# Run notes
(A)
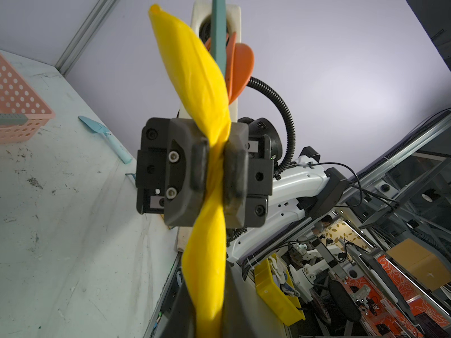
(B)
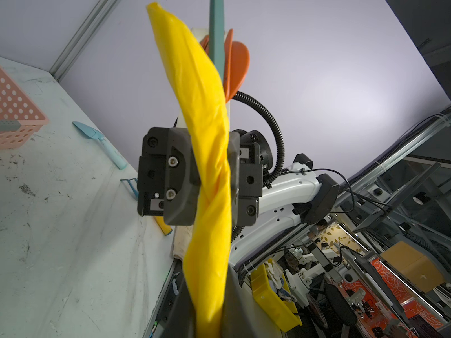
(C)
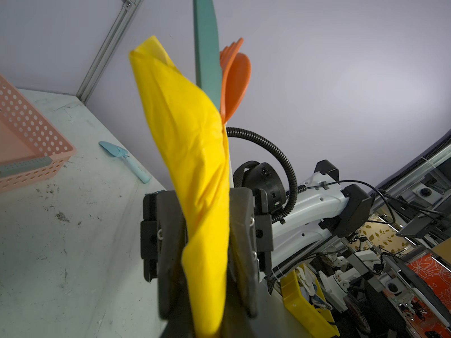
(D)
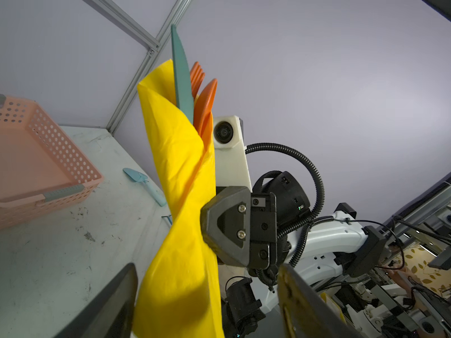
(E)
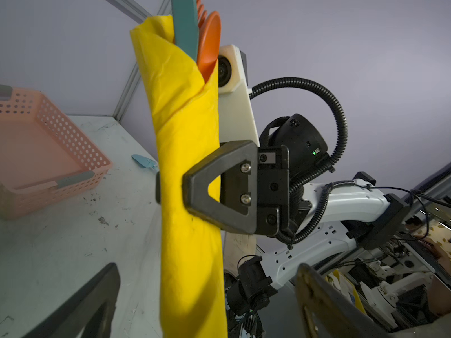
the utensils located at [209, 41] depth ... 108 millimeters
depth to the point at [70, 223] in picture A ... 336 millimeters
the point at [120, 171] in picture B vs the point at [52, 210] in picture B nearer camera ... the point at [52, 210] in picture B
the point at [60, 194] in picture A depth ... 354 millimeters
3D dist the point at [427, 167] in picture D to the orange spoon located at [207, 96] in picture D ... 792 millimeters
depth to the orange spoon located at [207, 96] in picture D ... 126 millimeters
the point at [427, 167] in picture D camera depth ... 624 millimeters
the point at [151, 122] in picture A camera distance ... 131 millimeters
